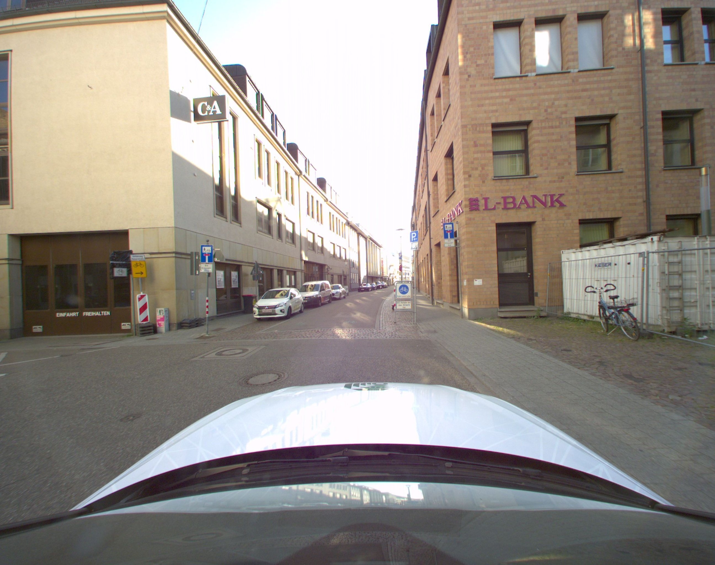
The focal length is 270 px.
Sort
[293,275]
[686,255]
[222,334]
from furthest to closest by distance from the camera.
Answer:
[293,275]
[222,334]
[686,255]

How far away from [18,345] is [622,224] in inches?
855

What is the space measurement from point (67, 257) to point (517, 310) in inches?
710

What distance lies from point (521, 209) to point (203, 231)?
524 inches

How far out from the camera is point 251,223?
16433mm

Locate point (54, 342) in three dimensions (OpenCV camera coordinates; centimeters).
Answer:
(-1076, 214, 935)

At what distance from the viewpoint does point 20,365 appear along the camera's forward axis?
241 inches

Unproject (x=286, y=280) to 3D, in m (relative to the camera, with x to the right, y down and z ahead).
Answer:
(-6.18, -0.06, 21.64)

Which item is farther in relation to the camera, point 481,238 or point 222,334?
point 481,238

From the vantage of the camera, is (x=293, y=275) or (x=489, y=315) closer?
(x=489, y=315)

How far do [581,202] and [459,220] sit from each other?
4.30 m

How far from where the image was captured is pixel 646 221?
9687 mm

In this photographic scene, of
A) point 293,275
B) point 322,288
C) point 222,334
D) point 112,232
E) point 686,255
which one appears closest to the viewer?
point 686,255

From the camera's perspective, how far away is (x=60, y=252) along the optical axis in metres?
11.0

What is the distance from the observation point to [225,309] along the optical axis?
543 inches

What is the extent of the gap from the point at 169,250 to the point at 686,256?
1595 cm

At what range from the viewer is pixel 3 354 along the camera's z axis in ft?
24.6

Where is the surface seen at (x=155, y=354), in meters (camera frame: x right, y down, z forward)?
(-5.01, 1.75, 6.48)

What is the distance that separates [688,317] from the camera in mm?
6523

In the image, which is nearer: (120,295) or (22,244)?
(120,295)

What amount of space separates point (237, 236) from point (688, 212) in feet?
63.6

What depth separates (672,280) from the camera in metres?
6.53

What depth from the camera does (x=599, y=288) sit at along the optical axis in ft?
22.7
